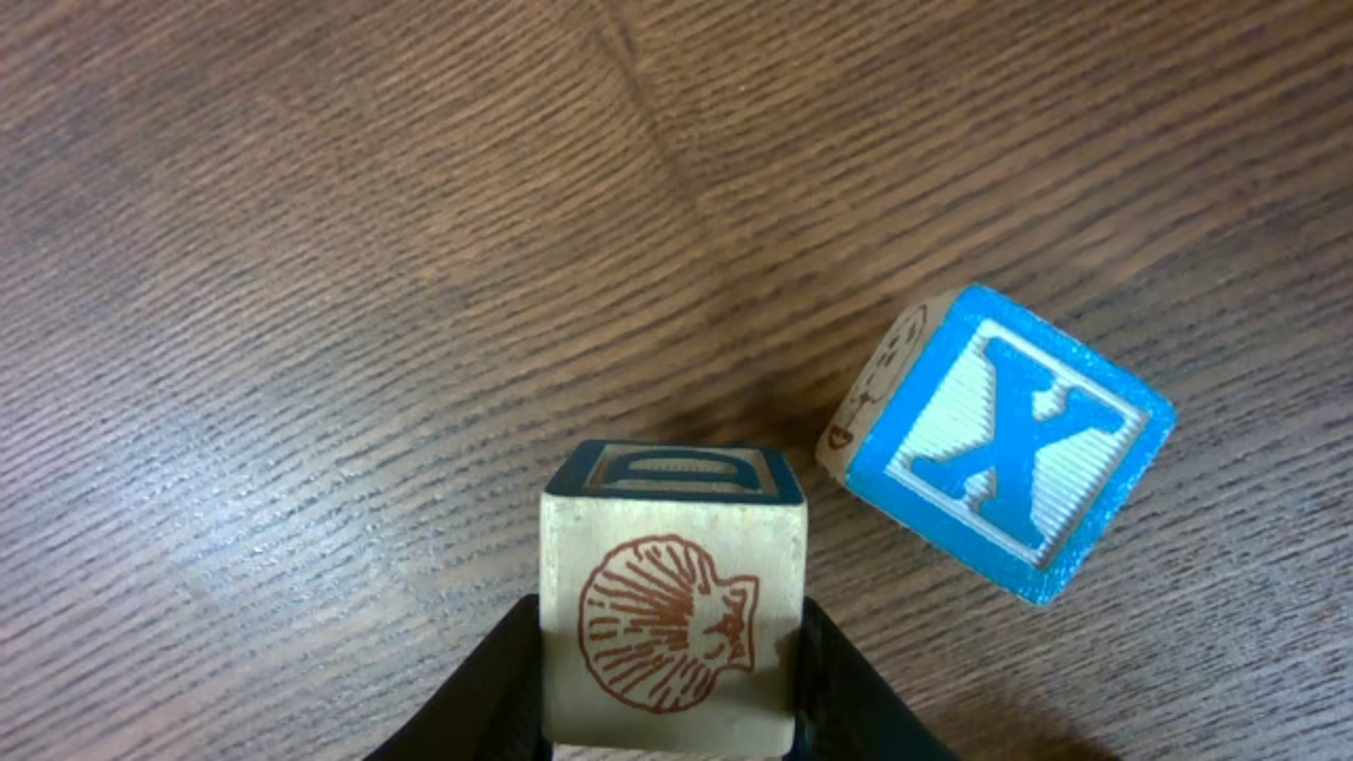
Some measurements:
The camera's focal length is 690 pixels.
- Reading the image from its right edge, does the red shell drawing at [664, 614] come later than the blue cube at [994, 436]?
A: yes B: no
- A
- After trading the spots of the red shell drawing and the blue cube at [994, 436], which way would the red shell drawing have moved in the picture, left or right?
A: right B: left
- A
